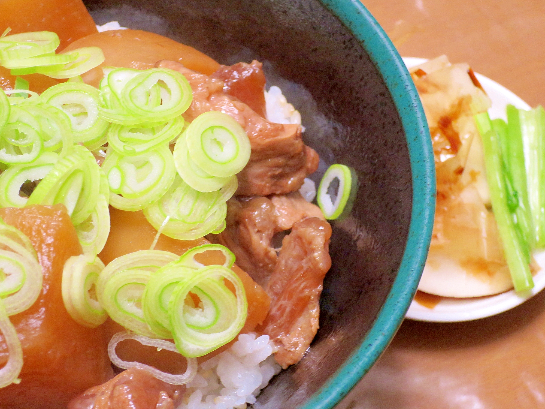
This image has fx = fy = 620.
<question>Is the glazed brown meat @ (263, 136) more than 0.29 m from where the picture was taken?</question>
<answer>no</answer>
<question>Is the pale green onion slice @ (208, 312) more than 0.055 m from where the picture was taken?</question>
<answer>yes</answer>
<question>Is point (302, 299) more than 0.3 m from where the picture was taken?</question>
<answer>no</answer>
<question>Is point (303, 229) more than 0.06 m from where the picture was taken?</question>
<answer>yes</answer>
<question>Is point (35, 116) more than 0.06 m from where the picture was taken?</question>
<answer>yes</answer>
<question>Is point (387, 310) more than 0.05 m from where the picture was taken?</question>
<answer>yes</answer>
